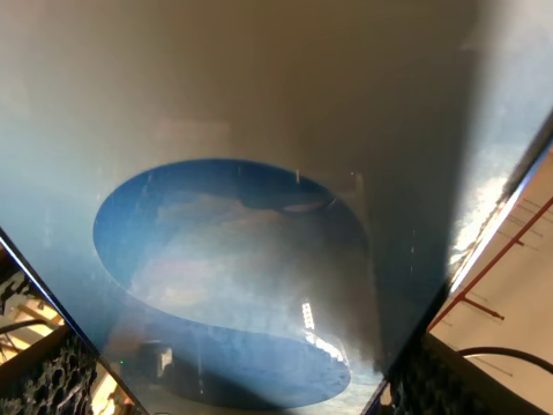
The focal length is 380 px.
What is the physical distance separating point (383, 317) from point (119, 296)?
5.3cm

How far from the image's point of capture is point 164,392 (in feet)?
0.317

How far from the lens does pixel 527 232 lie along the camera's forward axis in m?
3.024

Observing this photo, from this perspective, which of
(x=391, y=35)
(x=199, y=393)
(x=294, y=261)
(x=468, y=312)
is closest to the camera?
(x=391, y=35)

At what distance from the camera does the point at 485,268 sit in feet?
10.264

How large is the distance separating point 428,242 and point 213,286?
0.127 feet

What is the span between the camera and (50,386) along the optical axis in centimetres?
7.0

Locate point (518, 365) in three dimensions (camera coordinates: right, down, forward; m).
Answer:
(1.775, 1.163, 2.872)

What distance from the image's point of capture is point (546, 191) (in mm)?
2907

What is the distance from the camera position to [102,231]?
0.209 ft

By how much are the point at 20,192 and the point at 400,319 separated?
73mm

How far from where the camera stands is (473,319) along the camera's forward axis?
313.5 cm

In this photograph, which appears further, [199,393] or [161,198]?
[199,393]

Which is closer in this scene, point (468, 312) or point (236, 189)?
point (236, 189)

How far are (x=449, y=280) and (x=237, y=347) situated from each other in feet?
0.150

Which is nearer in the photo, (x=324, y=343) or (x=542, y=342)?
(x=324, y=343)

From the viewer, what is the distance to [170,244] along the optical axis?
0.065 m

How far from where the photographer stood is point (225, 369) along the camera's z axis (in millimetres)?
89

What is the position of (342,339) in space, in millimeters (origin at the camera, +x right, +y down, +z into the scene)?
(14, 27, 79)

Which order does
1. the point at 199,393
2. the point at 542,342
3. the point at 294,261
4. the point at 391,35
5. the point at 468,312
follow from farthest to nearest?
the point at 468,312, the point at 542,342, the point at 199,393, the point at 294,261, the point at 391,35

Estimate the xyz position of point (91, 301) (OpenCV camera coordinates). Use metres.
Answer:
(-0.038, 0.019, 0.075)

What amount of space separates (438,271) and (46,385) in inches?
2.97

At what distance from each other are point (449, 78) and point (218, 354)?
7.1 cm
